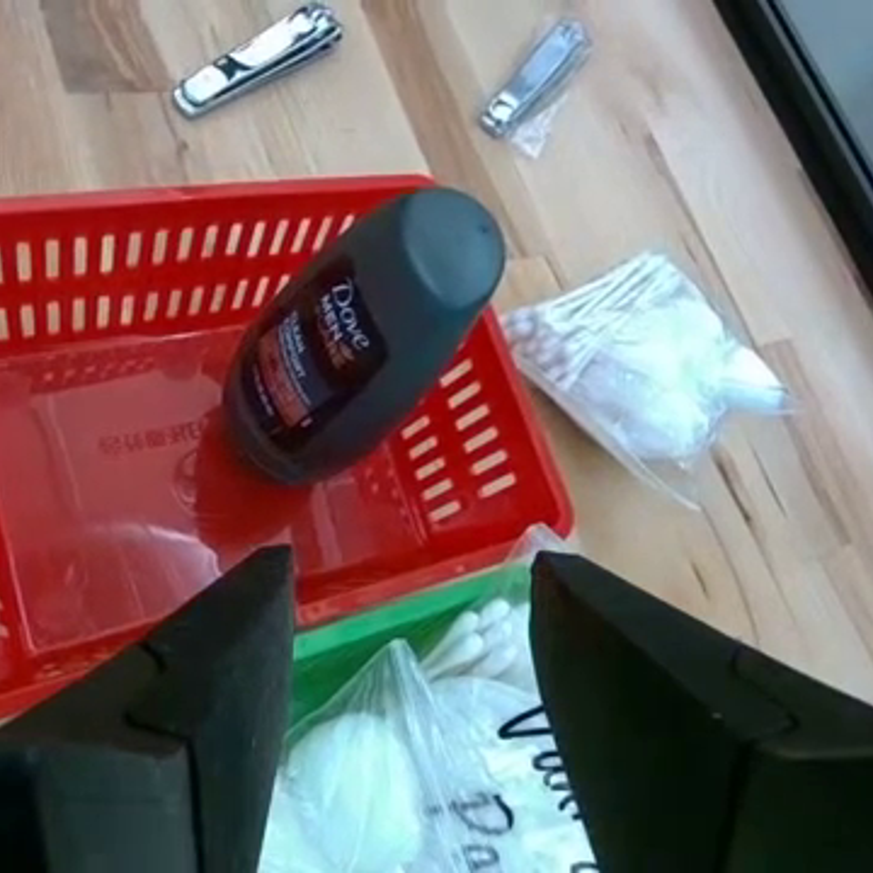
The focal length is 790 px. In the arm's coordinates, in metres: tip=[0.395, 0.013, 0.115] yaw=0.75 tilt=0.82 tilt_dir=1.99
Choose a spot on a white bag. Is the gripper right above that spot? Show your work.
White bag: at (398, 716)
Spot straight below the gripper: (225, 674)
Offset right in the picture ≈ 0.027 m
Offset up in the picture ≈ -0.015 m
Picture right, in the arm's axes = (cos(yaw), sin(yaw)) = (cos(0.75), sin(0.75)) = (0.732, 0.682)
Picture up, in the arm's axes = (-sin(yaw), cos(yaw)) = (-0.682, 0.732)
Move = offset right * picture right + offset up * picture up = 0.027 * (0.732, 0.682) + (-0.015) * (-0.682, 0.732) = (0.030, 0.007) m
Goal = tip + move = (0.395, 0.013) + (0.030, 0.007) = (0.425, 0.020) m
Length of the move = sqrt(0.030^2 + 0.007^2) = 0.031 m
Lined up (within 0.02 m)? 0.031 >= 0.02, so no
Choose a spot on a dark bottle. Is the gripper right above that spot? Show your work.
Dark bottle: at (350, 340)
Spot straight below the gripper: (225, 674)
Offset right in the picture ≈ 0.006 m
Offset up in the picture ≈ 0.060 m
Picture right, in the arm's axes = (cos(yaw), sin(yaw)) = (cos(0.75), sin(0.75)) = (0.732, 0.682)
Picture up, in the arm's axes = (-sin(yaw), cos(yaw)) = (-0.682, 0.732)
Move = offset right * picture right + offset up * picture up = 0.006 * (0.732, 0.682) + 0.060 * (-0.682, 0.732) = (-0.037, 0.048) m
Goal = tip + move = (0.395, 0.013) + (-0.037, 0.048) = (0.358, 0.061) m
Length of the move = sqrt((-0.037)^2 + 0.048^2) = 0.061 m
Lined up (within 0.02 m)? 0.061 >= 0.02, so no
